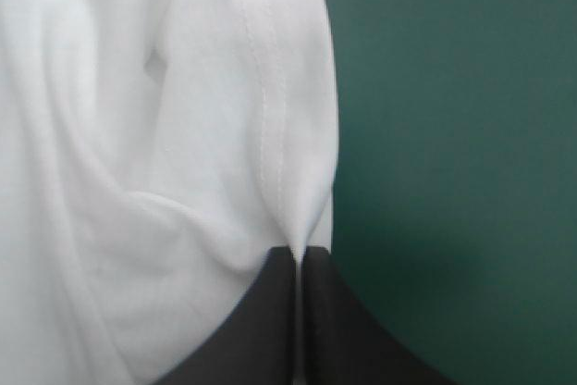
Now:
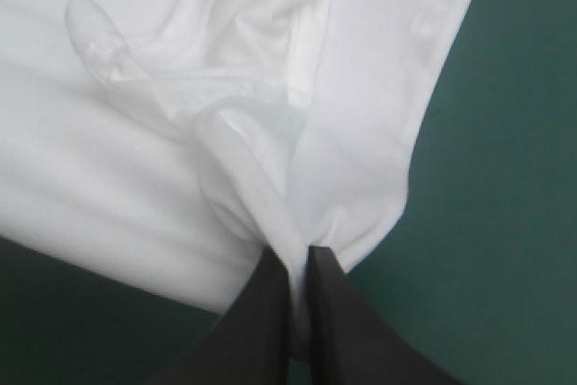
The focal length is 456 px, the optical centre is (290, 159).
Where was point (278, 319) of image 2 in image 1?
on the gripper
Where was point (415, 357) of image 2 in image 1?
on the gripper
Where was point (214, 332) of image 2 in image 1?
on the gripper
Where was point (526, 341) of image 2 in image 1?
out of view
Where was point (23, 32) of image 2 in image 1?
out of view
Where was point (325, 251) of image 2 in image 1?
on the gripper
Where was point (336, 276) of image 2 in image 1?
on the gripper
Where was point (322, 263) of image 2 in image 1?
on the gripper
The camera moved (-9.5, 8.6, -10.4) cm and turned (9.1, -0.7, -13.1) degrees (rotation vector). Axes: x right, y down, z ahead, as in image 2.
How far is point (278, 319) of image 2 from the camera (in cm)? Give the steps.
In image 1: it moves with the camera, so can't triangulate
Depth by eye ≈ 8.7 cm
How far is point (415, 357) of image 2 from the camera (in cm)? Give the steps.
In image 1: it moves with the camera, so can't triangulate
Depth by eye ≈ 7.1 cm
